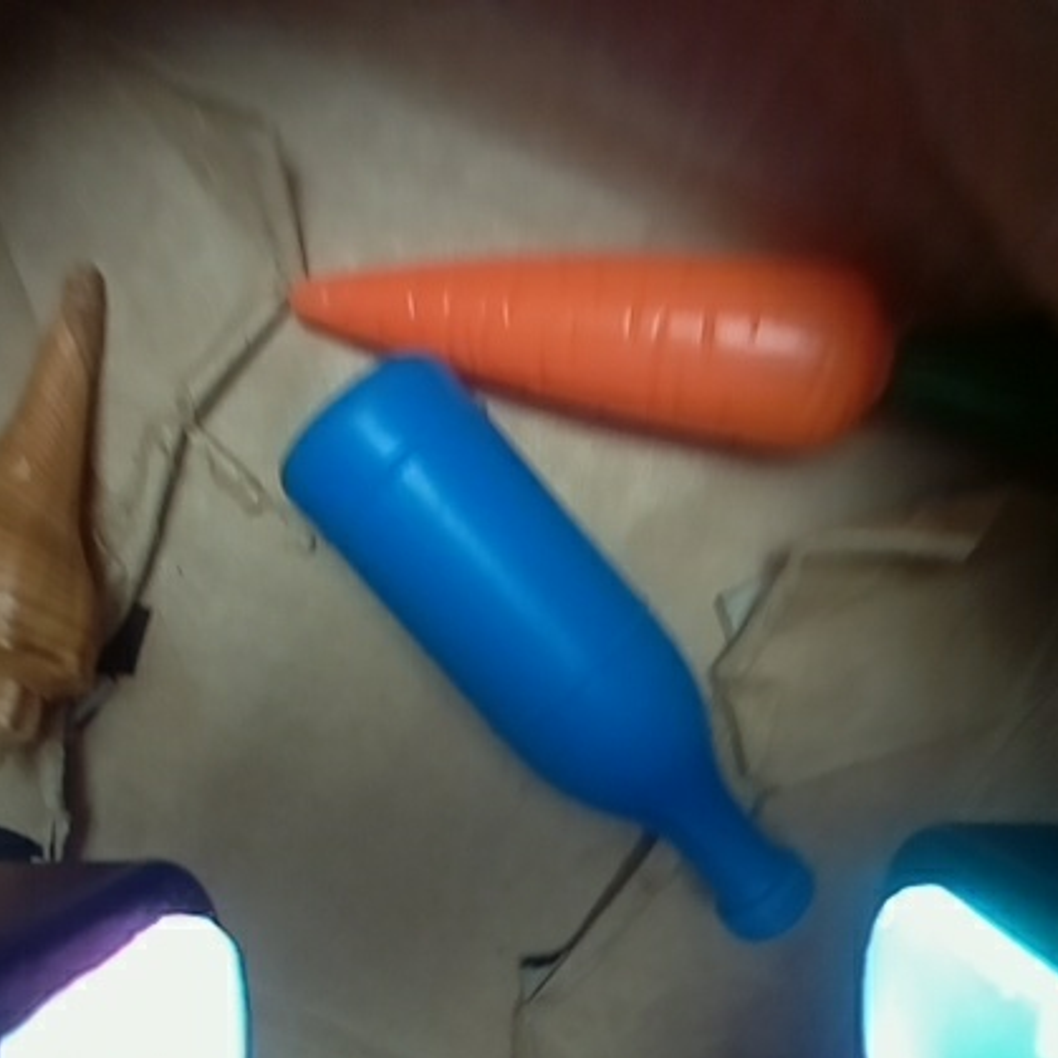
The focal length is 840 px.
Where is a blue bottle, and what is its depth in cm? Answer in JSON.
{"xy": [412, 486], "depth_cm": 12.3}
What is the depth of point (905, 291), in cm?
13.0
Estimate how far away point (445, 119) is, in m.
0.133
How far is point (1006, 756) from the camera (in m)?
0.153
